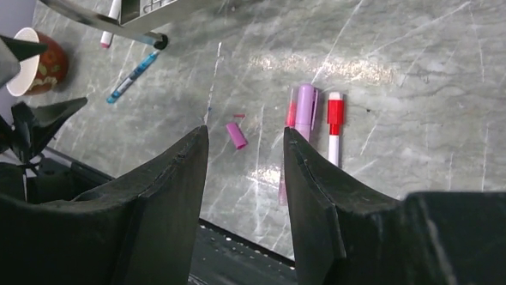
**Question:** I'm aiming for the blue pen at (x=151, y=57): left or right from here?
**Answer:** left

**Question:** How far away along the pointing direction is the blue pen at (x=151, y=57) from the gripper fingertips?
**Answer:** approximately 0.259 m

